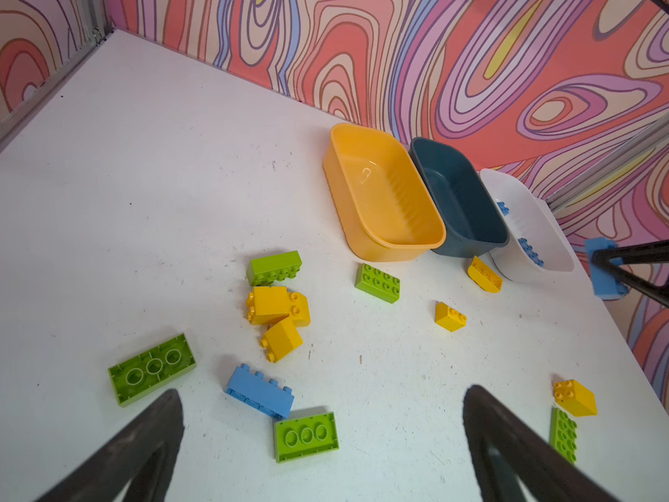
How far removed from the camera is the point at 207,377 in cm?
28.0

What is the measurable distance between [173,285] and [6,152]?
0.24m

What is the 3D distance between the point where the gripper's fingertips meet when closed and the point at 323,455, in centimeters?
24.7

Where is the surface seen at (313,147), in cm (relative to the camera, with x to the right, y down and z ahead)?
(-4.2, -18.6, 53.7)

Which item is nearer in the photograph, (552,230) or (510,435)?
(510,435)

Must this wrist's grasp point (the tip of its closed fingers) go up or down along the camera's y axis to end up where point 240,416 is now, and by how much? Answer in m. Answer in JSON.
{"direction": "down", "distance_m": 0.104}

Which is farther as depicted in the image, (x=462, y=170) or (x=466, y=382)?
(x=462, y=170)

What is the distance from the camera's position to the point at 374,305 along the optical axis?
412mm

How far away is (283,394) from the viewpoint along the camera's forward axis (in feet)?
0.90

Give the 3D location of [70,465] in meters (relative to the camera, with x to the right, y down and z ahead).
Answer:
(-0.208, 0.157, 0.211)

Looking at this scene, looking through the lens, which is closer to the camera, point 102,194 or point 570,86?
point 102,194

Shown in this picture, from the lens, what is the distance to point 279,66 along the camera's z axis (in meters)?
0.58

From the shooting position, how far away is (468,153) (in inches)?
30.21

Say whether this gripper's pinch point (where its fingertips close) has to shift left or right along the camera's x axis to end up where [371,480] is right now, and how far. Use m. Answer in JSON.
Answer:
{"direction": "right", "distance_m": 0.044}

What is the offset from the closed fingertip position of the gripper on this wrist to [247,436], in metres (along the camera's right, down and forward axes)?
(-0.079, 0.119, 0.177)

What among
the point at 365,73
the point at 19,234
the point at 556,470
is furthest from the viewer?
the point at 365,73

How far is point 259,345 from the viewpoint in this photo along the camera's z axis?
0.32 meters

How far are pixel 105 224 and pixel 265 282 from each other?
19.4 cm

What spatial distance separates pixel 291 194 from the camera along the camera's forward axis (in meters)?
0.45

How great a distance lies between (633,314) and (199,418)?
935 mm

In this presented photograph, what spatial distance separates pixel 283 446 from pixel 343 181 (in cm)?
32.4

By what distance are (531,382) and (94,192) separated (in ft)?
2.20

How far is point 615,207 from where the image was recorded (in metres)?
0.77

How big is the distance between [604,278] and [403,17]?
512 mm

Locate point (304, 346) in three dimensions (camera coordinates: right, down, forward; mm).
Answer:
(-37, 108, 339)

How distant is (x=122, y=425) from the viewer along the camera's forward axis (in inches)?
9.26

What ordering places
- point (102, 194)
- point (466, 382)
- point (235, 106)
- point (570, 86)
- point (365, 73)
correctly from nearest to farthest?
point (102, 194)
point (466, 382)
point (235, 106)
point (365, 73)
point (570, 86)
